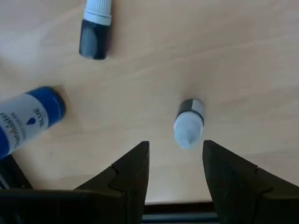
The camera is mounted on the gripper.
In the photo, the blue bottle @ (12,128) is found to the left of the gripper.
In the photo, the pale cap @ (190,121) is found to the right of the gripper.
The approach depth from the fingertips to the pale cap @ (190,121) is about 1.0 inches.
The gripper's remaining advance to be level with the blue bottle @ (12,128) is 0.8 inches.
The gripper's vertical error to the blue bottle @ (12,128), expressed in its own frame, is 0.1 inches up.
